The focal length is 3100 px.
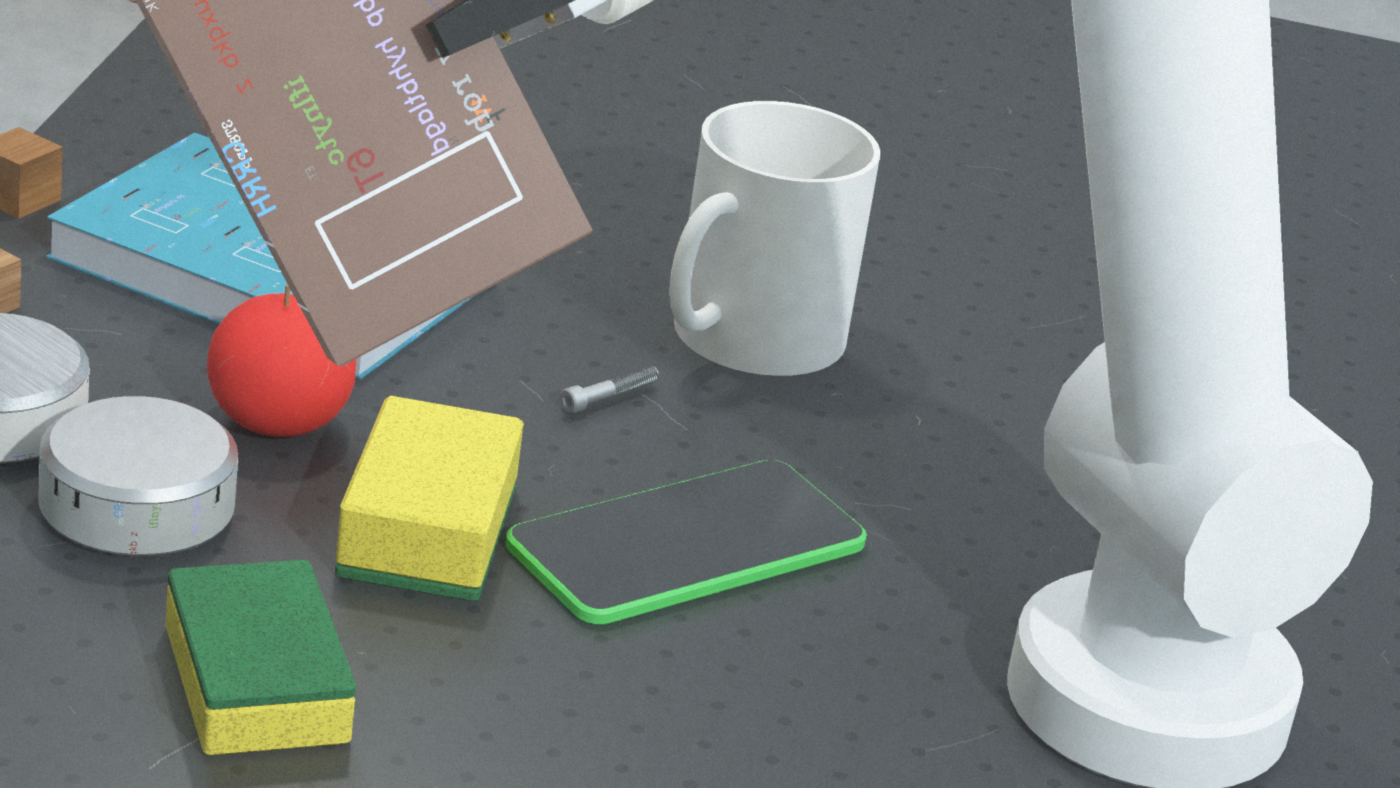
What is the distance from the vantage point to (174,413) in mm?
1373

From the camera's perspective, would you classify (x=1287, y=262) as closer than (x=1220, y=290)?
No

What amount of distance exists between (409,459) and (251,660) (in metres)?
0.16

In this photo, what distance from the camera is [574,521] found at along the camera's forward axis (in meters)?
1.39

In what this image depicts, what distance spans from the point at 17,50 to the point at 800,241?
182.9 centimetres

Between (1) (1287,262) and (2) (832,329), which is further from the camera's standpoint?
(1) (1287,262)

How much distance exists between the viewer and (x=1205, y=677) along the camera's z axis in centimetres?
128.7

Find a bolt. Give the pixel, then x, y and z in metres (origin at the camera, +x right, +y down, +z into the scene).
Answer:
[605,389], at (-0.045, -0.002, 1.494)

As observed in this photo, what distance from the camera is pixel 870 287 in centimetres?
164.0

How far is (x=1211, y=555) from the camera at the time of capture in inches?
48.21

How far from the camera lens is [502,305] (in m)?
1.57

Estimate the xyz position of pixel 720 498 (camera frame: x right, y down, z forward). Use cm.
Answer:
(0.9, 4.8, 142.3)

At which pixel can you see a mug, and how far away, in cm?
(774, 237), 150.6 cm

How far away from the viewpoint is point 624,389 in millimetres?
1503

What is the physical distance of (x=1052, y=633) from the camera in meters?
1.31

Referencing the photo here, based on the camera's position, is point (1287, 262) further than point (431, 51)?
Yes

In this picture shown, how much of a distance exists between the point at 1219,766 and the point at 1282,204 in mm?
592

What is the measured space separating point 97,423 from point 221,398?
0.237 ft

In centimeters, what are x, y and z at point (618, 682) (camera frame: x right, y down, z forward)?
(-3.4, 12.1, 130.2)
